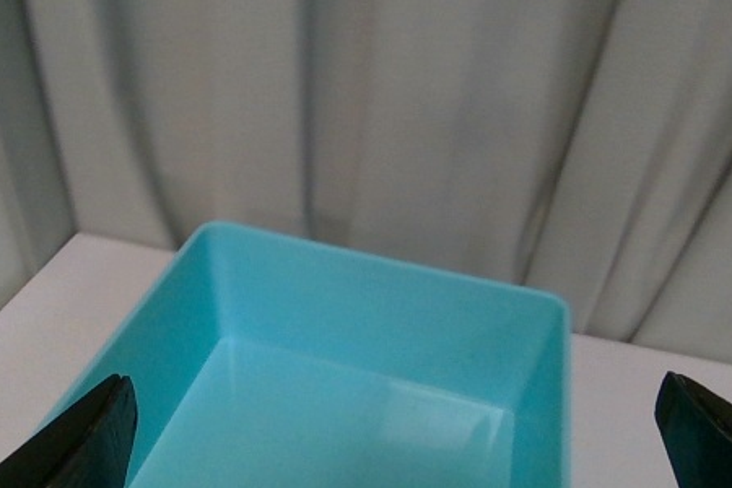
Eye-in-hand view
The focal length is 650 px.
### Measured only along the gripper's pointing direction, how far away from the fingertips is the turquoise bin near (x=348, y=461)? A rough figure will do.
Still 0.21 meters.

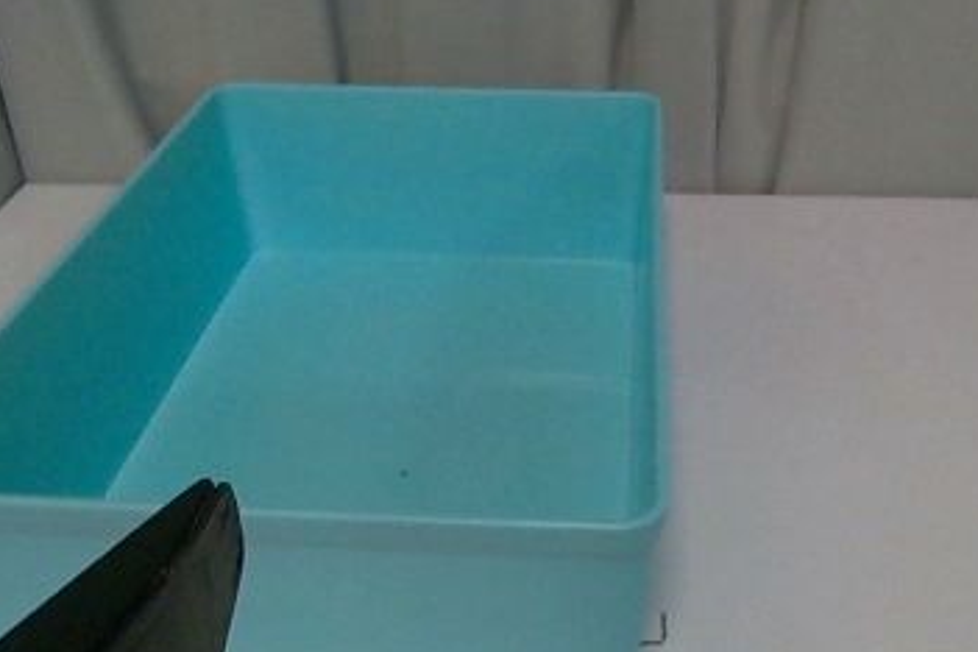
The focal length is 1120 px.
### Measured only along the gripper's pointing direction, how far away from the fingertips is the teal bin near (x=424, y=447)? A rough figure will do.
Still 0.30 meters.

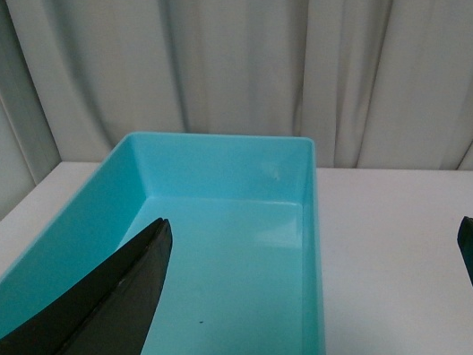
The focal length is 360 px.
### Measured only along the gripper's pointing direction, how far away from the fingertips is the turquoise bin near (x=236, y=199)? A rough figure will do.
Still 0.31 meters.

